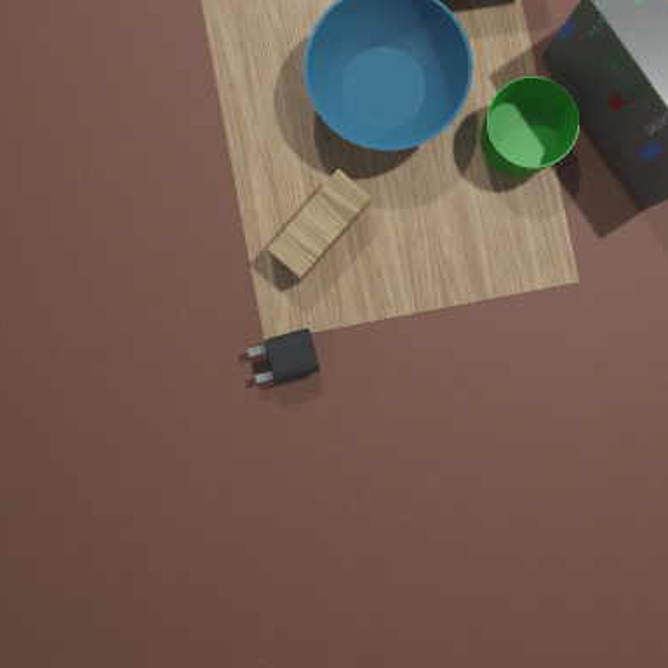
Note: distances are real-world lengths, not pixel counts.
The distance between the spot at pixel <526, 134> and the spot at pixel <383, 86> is 0.13 metres.
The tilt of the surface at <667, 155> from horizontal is 90 deg.
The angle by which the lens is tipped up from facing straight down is 2 deg.
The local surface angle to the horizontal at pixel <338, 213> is 0 deg.
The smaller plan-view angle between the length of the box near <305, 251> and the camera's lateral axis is 49 deg.
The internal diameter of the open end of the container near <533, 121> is 0.07 metres.
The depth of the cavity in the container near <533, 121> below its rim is 0.03 metres.
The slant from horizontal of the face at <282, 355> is 1 deg.
